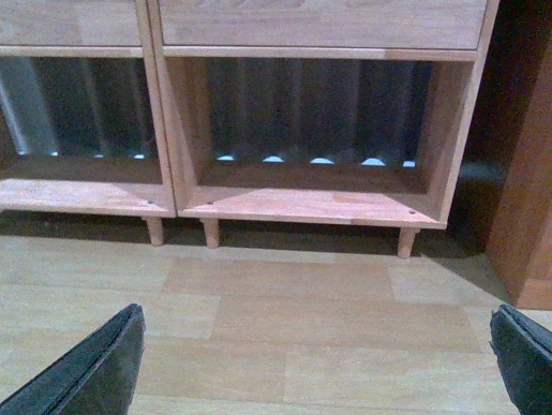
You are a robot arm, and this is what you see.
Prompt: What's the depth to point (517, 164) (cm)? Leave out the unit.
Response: 85.5

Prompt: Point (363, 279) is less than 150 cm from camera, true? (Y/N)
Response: Y

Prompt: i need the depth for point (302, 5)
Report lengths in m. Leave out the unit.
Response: 0.732

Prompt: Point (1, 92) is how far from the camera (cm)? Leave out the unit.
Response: 112.0

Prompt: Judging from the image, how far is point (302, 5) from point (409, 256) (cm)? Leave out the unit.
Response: 60.9

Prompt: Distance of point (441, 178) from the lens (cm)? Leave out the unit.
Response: 92.4

